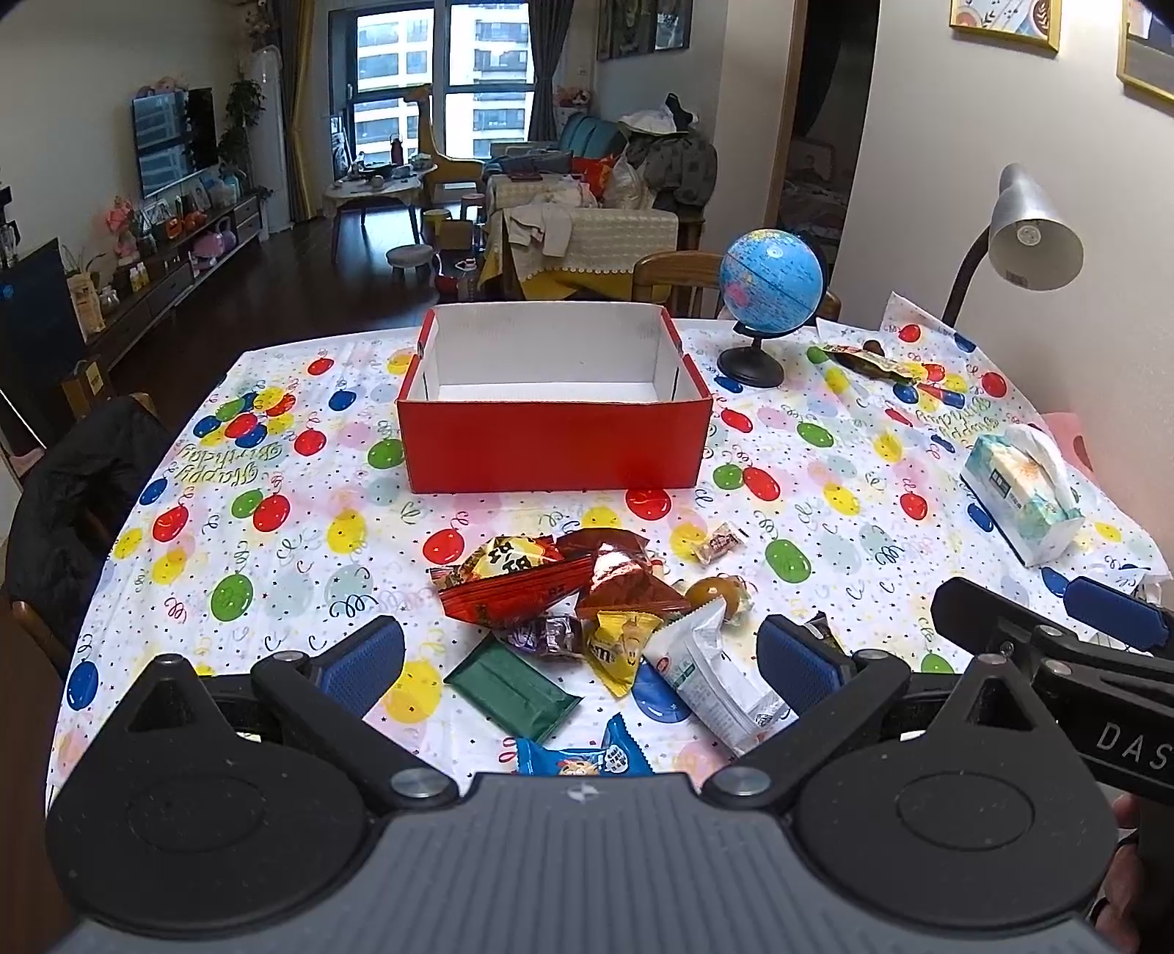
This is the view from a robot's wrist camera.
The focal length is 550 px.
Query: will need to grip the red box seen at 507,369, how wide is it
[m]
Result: ~0.277 meters
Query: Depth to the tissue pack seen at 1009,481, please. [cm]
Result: ~48.8 centimeters
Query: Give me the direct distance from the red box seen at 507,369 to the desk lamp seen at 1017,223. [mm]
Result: ~692 millimeters
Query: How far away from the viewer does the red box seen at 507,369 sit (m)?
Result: ~0.654 meters
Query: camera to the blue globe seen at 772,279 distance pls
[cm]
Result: ~59.2 centimeters
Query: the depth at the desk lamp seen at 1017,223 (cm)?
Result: ~46.4 centimeters
